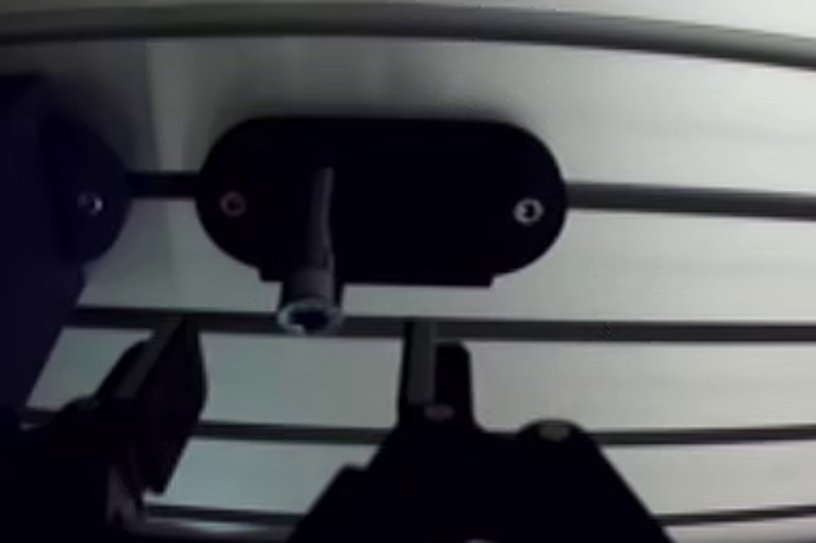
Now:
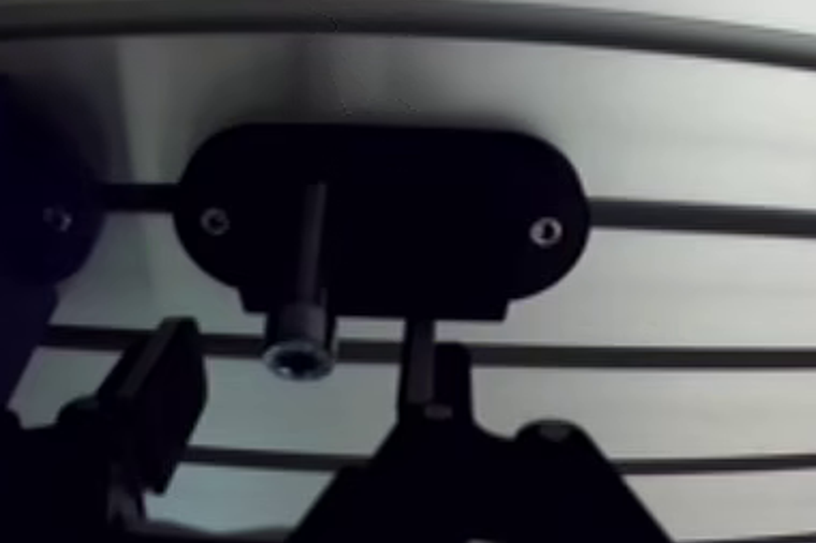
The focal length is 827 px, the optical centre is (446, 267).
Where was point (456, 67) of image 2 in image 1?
[449, 66]
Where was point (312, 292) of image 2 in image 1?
[321, 259]
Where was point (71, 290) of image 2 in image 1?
[98, 272]
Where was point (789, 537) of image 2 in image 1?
[766, 510]
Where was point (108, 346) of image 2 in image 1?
[132, 325]
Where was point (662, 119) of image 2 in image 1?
[632, 110]
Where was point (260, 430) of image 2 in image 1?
[270, 404]
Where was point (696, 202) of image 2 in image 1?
[666, 187]
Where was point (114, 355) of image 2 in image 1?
[134, 336]
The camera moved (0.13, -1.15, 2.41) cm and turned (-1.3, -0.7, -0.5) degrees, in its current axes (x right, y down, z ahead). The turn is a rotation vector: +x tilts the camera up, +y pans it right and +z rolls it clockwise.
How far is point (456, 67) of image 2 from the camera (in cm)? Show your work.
Same point in image 1: (449, 66)
Lens distortion: small
Corrected for the turn = (449, 66) rotated by (1.3, 0.7, 0.5) degrees = (461, 46)
Shift in y = 46 - 67 = -21 px
Pixels from centre = 46 - 267 = -221 px
Depth = (focal length · move down - pixels from centre · move ahead) / shift = (827 · (-1.15) - (-221) · 2.41) / (-21) = (-951.05 - (-532.61)) / (-21) = -418.44 / (-21) = 19.9 cm
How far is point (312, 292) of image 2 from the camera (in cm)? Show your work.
Same point in image 1: (321, 259)
Lens distortion: small
Corrected for the turn = (321, 259) rotated by (1.3, 0.7, 0.5) degrees = (331, 239)
Shift in y = 239 - 292 = -53 px
Pixels from centre = 239 - 267 = -28 px
Depth = (focal length · move down - pixels from centre · move ahead) / shift = (827 · (-1.15) - (-28) · 2.41) / (-53) = (-951.05 - (-67.48)) / (-53) = -883.57 / (-53) = 16.7 cm
